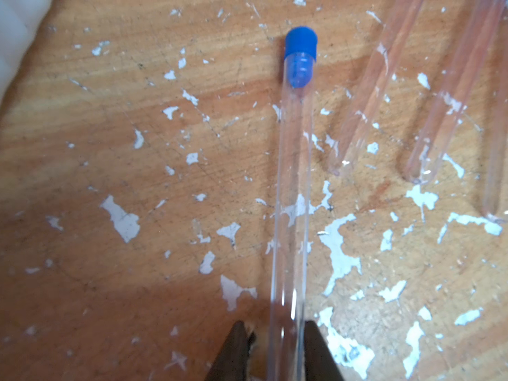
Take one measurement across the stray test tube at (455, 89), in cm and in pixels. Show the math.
True span ~ 1.6 cm
Endpoints: (442, 84), (469, 95)
Apparent span = sqrt((469 - 442)**2 + (95 - 84)**2) = 29 px
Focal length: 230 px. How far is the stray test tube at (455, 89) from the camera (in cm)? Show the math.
Depth = focal length * true span / apparent span = 230 * 1.6 / 29 = 12.7 cm
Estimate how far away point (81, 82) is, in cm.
9.8
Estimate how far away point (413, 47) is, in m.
0.126
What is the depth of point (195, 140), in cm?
10.2
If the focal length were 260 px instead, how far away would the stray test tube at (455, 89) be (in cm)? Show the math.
Depth = focal length * true span / apparent span = 260 * 1.6 / 29 = 14.3 cm
